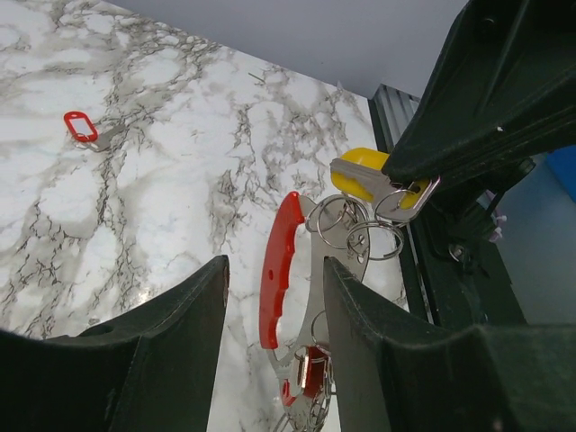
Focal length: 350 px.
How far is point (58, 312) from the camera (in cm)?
24.4
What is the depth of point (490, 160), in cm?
12.2
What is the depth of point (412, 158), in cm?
12.7
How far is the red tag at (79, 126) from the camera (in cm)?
38.2
